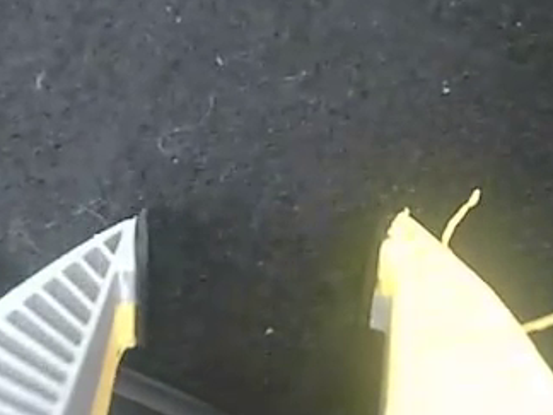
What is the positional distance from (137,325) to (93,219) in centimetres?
1.9

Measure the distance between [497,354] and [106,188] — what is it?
62 millimetres

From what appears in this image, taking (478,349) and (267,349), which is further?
(267,349)

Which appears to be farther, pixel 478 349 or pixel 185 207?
pixel 185 207

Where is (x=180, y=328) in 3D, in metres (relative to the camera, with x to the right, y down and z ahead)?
(-0.016, 0.020, 0.128)

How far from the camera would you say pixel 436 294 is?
0.11m

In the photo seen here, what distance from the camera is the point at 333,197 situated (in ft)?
0.41

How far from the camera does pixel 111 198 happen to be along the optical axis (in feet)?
0.40

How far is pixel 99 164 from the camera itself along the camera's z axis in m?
0.12

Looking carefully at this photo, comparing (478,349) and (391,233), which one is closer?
(478,349)

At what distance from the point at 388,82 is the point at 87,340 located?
0.06 metres

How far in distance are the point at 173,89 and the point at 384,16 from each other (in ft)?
0.11

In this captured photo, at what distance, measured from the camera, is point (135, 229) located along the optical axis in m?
0.12

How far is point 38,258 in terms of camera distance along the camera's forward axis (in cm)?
12.2

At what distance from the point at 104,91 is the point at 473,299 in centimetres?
6.1

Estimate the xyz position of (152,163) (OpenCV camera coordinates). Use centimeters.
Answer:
(-1.9, -0.7, 12.1)

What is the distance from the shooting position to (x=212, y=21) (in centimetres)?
11.7

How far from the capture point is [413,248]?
0.378 feet

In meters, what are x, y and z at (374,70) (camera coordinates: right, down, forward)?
(0.015, -0.021, 0.122)

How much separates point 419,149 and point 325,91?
0.059 feet

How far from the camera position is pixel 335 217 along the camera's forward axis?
127mm
